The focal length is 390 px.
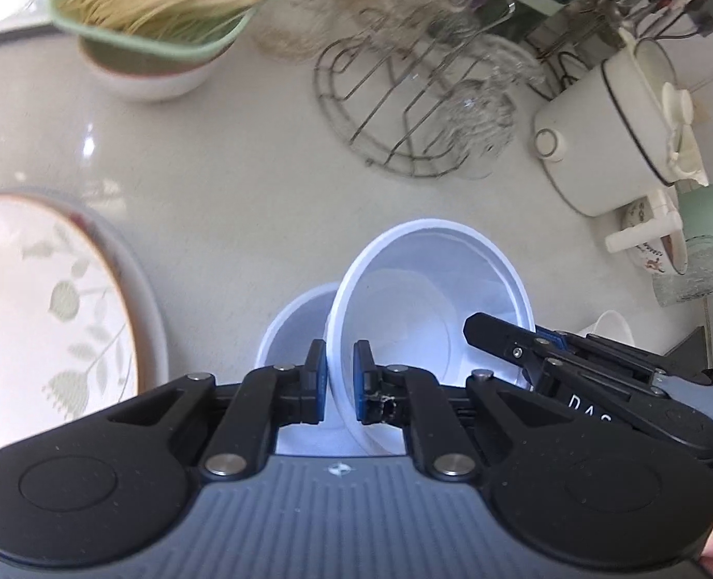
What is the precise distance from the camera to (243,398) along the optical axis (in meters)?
0.09

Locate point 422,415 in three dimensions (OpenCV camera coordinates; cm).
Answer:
(1.5, 2.8, 8.1)

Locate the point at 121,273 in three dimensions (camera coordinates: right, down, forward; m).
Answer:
(-0.127, -0.006, 0.183)

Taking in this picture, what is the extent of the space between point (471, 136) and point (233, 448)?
0.910 ft

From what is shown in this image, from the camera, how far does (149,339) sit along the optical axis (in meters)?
0.18

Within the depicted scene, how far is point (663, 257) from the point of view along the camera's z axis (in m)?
0.41

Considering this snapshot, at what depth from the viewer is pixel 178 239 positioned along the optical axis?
23.4cm

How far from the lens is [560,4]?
315 millimetres

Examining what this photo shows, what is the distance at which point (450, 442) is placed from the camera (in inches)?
2.72

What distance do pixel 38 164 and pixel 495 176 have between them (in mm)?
414

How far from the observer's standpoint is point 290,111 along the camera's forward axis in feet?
0.94

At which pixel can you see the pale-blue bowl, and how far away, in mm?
(425, 297), 208 mm

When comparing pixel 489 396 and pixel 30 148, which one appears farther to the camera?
pixel 30 148

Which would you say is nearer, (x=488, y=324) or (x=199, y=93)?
(x=488, y=324)

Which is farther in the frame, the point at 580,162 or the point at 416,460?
the point at 580,162

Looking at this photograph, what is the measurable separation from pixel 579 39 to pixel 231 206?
0.56 m

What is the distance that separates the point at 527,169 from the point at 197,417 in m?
0.43

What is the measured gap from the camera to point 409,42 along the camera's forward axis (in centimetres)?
28.8
